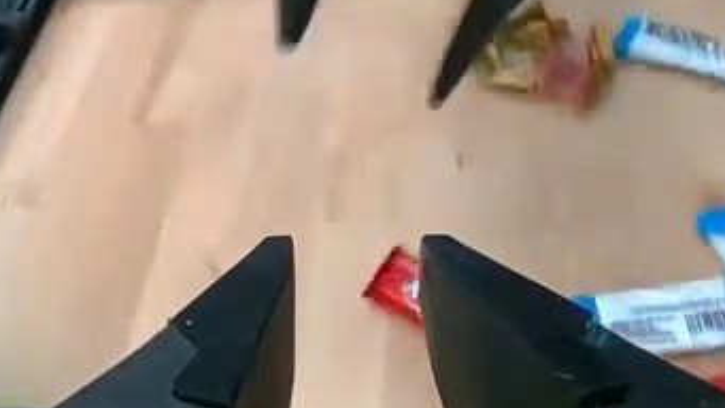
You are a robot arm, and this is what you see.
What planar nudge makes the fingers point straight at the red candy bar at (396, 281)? 4.3 centimetres right and 12.8 centimetres down in the gripper's own frame.
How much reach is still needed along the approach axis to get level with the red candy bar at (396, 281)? 22.1 centimetres.
